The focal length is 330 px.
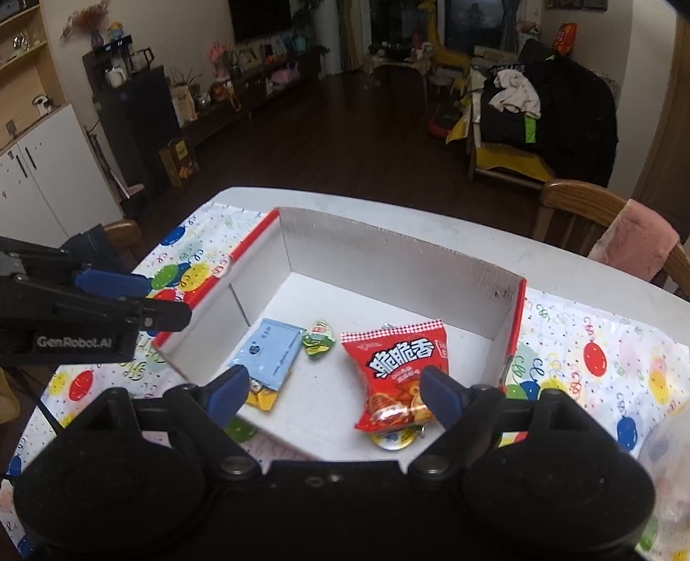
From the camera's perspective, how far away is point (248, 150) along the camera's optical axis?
2.366 metres

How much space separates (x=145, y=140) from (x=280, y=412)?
7.394 ft

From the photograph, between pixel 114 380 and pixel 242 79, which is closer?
pixel 114 380

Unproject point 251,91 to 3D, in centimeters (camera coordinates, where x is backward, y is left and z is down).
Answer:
(-271.4, 89.0, -184.6)

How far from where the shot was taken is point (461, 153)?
6.931 ft

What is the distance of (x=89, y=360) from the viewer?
0.318 feet

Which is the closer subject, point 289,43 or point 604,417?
point 604,417

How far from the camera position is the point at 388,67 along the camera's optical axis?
3021 millimetres

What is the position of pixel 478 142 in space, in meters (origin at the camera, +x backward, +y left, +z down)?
(-1.608, -0.742, -0.772)

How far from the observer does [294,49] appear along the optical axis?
3.346 metres

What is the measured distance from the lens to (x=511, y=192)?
1764mm

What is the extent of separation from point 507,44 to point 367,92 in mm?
2130

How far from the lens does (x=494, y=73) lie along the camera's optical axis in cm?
145.0

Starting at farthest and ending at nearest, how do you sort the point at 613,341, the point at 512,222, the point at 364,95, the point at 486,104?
1. the point at 364,95
2. the point at 512,222
3. the point at 486,104
4. the point at 613,341

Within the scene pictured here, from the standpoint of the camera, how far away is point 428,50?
115.16 inches

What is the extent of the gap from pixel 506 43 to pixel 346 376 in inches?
185.10

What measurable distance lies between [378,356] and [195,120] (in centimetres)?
259.7

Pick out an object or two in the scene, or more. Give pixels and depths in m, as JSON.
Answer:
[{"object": "red chips bag", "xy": [398, 368], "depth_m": 0.272}]
